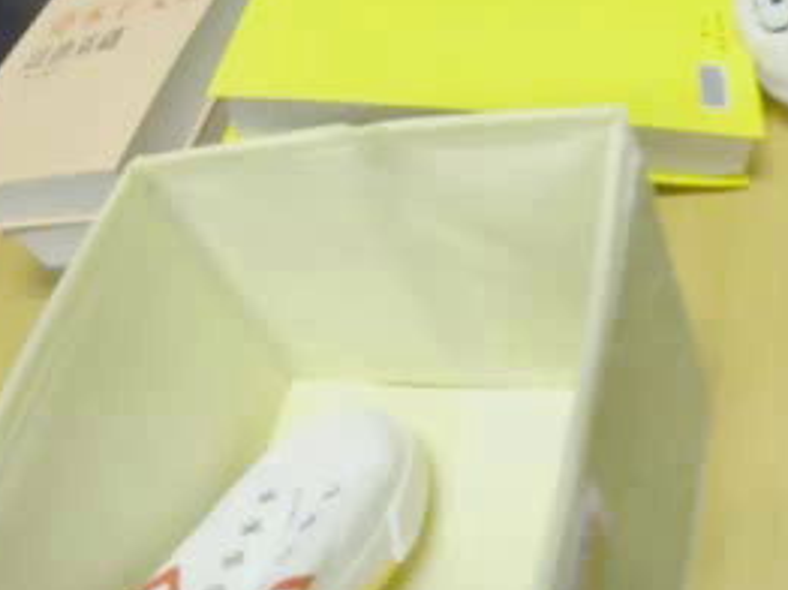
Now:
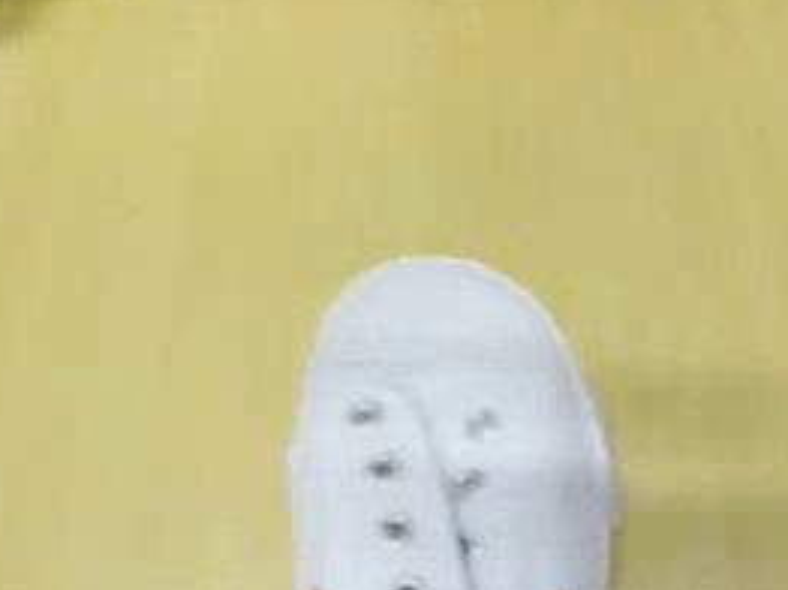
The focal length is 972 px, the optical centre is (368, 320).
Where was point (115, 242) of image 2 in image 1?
out of view
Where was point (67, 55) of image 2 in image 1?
out of view
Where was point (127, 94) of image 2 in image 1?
out of view
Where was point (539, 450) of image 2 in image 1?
out of view
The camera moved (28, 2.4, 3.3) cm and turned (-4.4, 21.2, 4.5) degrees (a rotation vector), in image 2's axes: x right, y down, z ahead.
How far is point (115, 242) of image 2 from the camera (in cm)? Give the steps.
In image 1: out of view, so can't triangulate
Depth ~ 35.1 cm
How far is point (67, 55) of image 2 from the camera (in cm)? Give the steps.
In image 1: out of view, so can't triangulate
Depth ~ 42.0 cm
